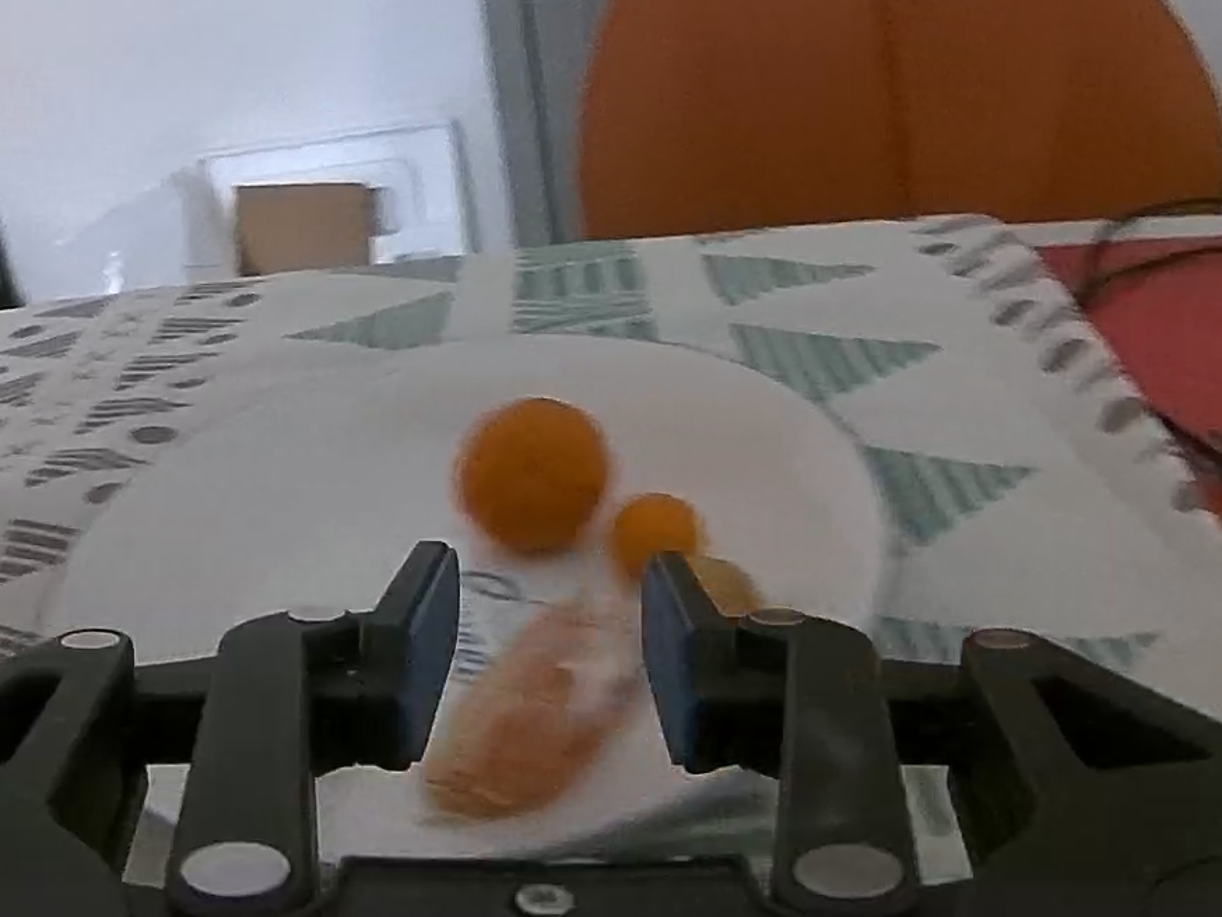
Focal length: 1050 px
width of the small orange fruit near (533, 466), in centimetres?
about 4.1 cm
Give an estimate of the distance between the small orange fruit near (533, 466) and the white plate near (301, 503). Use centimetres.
about 7.6 cm
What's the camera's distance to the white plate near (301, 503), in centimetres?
about 30.4 cm
